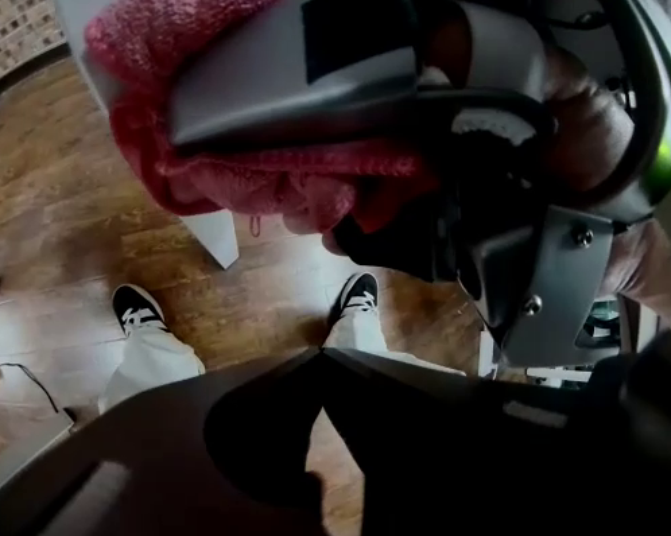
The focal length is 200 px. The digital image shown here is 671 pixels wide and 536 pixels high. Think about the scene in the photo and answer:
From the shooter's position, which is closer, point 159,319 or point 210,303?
point 159,319

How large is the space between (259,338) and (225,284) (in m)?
0.168

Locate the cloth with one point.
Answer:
(152, 38)

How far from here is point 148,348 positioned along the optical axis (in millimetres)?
281

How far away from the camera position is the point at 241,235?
51.1 cm

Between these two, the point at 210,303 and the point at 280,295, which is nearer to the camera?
the point at 210,303

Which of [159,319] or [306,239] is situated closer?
[159,319]

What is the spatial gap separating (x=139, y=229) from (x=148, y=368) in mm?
362

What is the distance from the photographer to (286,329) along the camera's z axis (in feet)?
1.769

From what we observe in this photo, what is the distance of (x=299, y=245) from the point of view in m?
0.578

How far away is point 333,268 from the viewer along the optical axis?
0.617 meters

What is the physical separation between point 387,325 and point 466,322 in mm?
500

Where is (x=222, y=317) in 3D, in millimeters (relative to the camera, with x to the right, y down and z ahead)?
(-286, 131, 472)

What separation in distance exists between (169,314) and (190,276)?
0.370ft

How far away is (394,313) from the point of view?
70.1cm

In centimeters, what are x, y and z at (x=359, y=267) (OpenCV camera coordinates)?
(7.6, -0.2, 65.6)

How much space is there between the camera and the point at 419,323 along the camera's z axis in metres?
0.750

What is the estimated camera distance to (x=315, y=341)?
0.571 m
